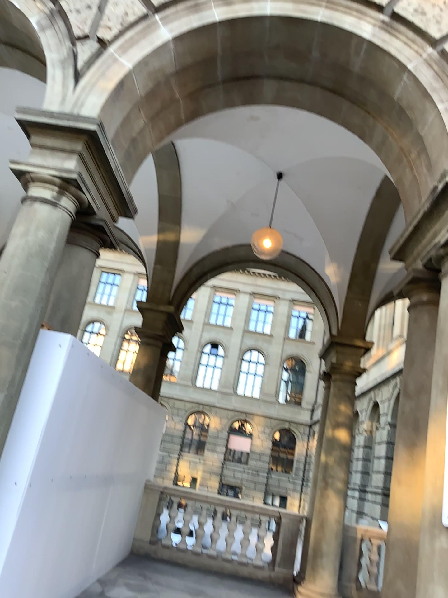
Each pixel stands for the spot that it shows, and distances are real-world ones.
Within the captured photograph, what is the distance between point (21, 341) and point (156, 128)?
236cm

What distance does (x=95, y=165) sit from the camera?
3.75m

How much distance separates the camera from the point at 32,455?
3219 mm

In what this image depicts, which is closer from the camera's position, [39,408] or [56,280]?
[39,408]

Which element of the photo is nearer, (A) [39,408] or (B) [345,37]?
(A) [39,408]

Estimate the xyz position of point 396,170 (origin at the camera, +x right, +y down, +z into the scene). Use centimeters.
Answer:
(152, -107, 436)

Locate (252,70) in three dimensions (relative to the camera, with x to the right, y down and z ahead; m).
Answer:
(0.26, -1.98, 4.42)

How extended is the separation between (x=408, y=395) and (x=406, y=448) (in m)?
0.39

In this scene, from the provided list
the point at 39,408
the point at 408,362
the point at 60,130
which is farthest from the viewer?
the point at 408,362

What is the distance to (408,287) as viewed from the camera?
158 inches

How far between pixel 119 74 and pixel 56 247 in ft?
4.69

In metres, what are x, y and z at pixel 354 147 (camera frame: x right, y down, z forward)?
(1.26, -1.39, 4.75)

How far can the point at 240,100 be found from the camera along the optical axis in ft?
15.6

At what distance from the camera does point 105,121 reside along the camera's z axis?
392 cm

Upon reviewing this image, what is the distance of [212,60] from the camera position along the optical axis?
13.8 feet

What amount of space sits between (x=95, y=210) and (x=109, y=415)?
2.06 meters

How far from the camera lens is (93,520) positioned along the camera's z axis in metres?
4.84

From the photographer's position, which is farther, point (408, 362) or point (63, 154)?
point (408, 362)

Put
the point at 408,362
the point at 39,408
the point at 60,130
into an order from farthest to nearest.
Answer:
the point at 408,362, the point at 60,130, the point at 39,408

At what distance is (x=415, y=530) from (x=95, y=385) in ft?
8.76

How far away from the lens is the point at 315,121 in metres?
4.77

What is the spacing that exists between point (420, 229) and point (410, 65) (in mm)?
1201

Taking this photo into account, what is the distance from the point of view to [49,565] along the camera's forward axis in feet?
12.5
